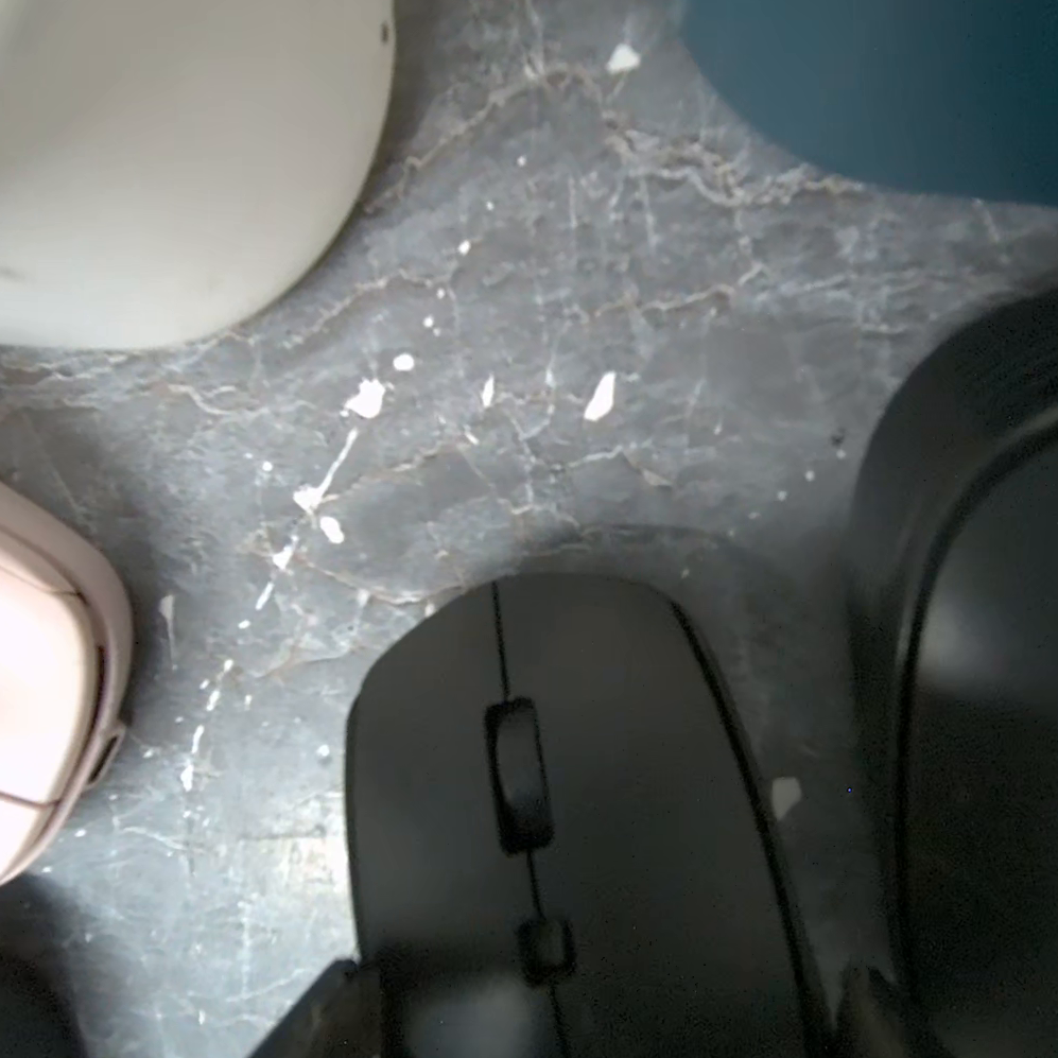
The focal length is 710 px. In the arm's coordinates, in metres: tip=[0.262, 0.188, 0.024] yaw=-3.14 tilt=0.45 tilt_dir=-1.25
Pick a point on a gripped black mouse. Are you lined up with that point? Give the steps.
Gripped black mouse: at (567, 835)
Where the gripper would land: (616, 996)
Offset right in the picture ≈ -0.006 m
Offset up in the picture ≈ 0.023 m
Picture right, in the arm's axes = (cos(yaw), sin(yaw)) = (cos(-3.14), sin(-3.14)) = (-1.000, -0.002)
Picture up, in the arm's axes = (-sin(yaw), cos(yaw)) = (0.002, -1.000)
Move = offset right × picture right + offset up × picture up = -0.006 × (-1.000, -0.002) + 0.023 × (0.002, -1.000) = (0.006, -0.023) m
Target = tip + move = (0.262, 0.188) + (0.006, -0.023) = (0.268, 0.165) m
Distance to move = √(0.006² + (-0.023)²) = 0.024 m
Lined up (within 0.02 m)? 0.024 ≥ 0.02, so no
